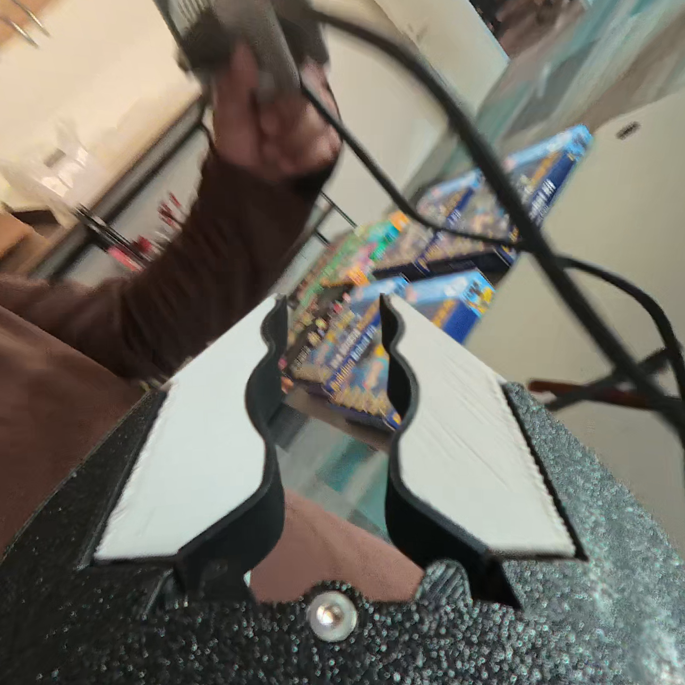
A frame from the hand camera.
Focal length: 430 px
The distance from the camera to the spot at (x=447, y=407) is 3.5 inches.
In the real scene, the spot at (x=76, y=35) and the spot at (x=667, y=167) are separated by 148.6 inches, point to point.
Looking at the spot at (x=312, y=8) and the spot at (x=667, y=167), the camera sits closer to the spot at (x=312, y=8).
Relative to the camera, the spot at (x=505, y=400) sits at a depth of 3.6 inches.
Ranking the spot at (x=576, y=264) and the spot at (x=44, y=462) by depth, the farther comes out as the spot at (x=576, y=264).
